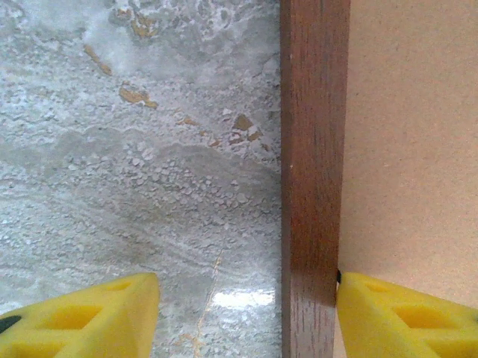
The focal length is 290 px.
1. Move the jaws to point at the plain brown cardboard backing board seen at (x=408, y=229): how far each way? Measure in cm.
5.8 right; 1.0 up
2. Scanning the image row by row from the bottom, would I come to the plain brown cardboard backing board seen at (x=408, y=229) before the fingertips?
no
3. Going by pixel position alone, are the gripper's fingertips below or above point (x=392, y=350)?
above
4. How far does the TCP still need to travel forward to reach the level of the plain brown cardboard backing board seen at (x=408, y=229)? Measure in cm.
1.8
